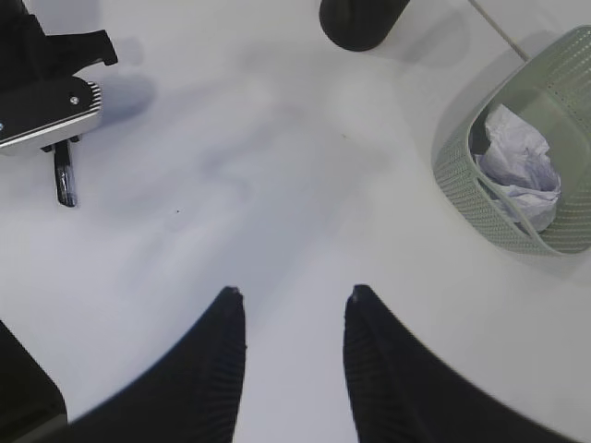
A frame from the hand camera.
Operator: Is pixel (174, 386) at less than 0.2 m from the camera?
1) Yes
2) No
Robot: 1
Operator: Is pixel (536, 335) at less than 0.3 m from the camera?
1) No
2) Yes
Robot: 1
Operator: Is pixel (504, 179) at less than 0.9 m from the camera?
1) Yes
2) No
Robot: 1
Operator: Is pixel (11, 72) at less than 0.1 m from the camera?
1) Yes
2) No
Robot: 2
